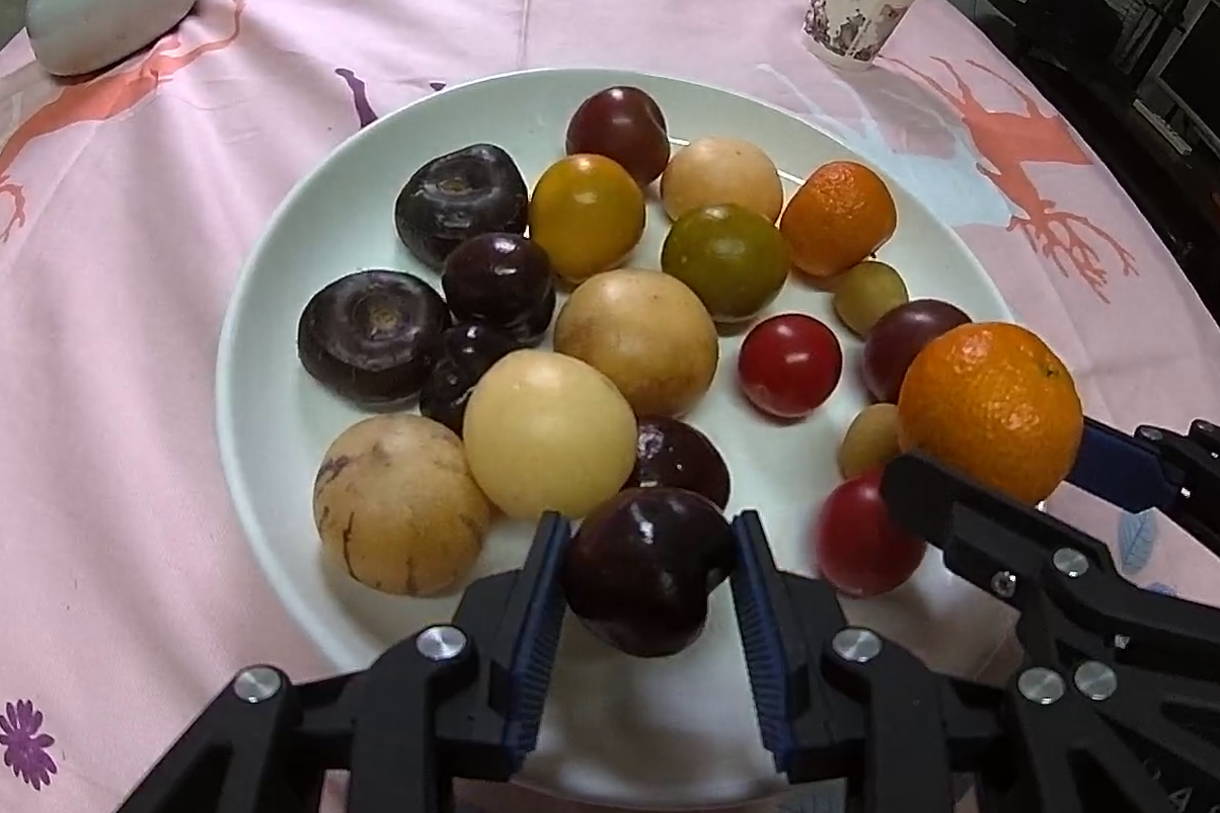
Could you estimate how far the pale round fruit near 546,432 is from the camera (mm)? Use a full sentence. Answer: The depth of the pale round fruit near 546,432 is 127 millimetres.
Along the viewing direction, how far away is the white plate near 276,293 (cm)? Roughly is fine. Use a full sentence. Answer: The range from the camera to the white plate near 276,293 is 16 centimetres.
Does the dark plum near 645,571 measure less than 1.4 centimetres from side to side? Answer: No
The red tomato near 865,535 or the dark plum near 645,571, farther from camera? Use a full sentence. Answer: Of the pair the red tomato near 865,535 and the dark plum near 645,571, the one farther out is the red tomato.
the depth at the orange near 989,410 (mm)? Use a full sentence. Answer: From the lens, the orange near 989,410 is about 115 millimetres away.
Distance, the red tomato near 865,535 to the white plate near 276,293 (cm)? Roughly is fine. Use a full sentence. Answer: The distance of the red tomato near 865,535 from the white plate near 276,293 is about 18 centimetres.
